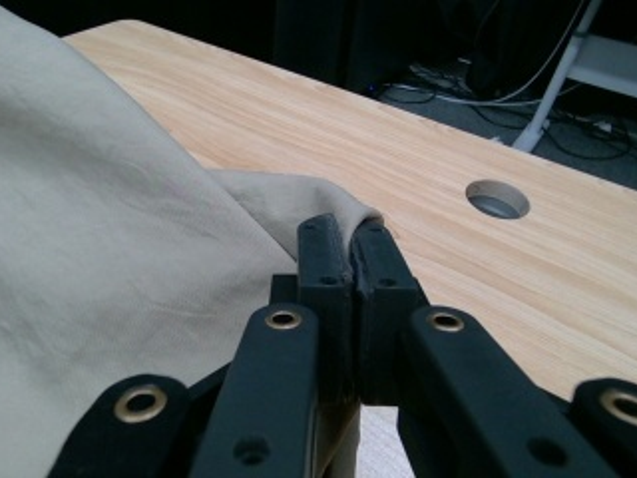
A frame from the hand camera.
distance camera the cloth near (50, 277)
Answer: approximately 15.5 cm
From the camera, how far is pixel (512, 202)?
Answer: approximately 34.9 cm
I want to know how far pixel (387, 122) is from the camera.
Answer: approximately 42.7 cm
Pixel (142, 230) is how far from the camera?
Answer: approximately 15.7 cm
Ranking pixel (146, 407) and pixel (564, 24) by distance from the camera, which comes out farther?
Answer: pixel (564, 24)
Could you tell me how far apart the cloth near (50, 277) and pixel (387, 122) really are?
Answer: approximately 34.3 cm
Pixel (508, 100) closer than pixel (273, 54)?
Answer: nope
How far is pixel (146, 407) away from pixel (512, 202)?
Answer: approximately 34.4 cm
